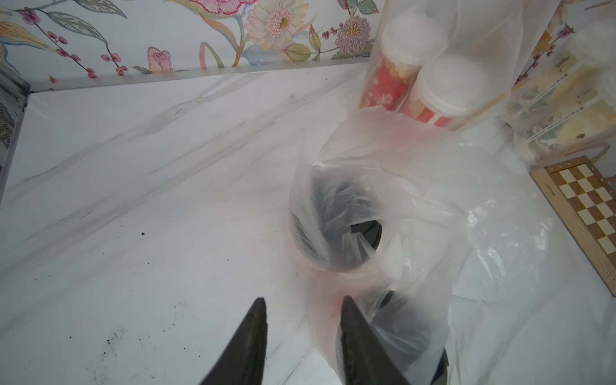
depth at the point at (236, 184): 15.5 in
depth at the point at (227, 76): 19.0 in
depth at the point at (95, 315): 11.9 in
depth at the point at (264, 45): 19.5 in
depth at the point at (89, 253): 12.9 in
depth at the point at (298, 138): 17.4 in
